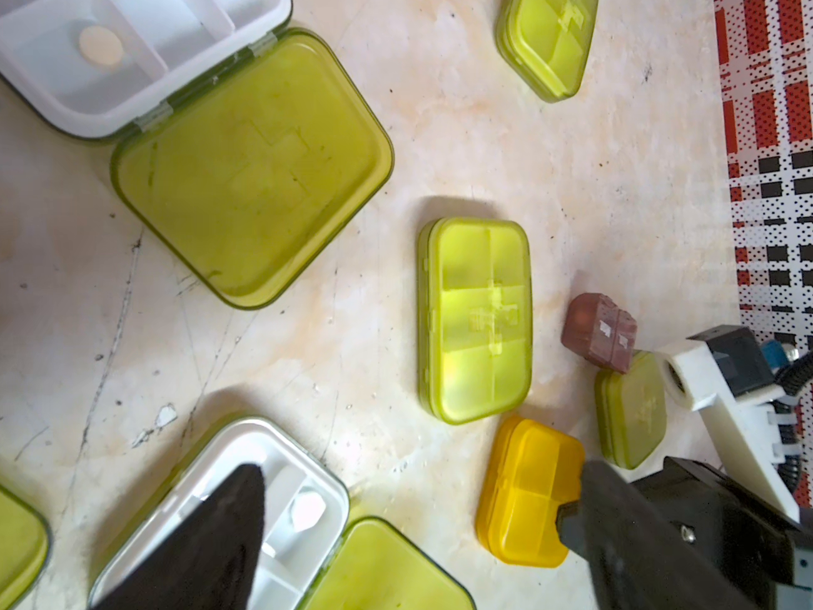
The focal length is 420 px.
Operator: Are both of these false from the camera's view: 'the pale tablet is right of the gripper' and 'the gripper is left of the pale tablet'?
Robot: yes
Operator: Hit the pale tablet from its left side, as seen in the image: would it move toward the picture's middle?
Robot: yes
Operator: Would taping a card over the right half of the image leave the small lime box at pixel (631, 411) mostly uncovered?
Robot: no
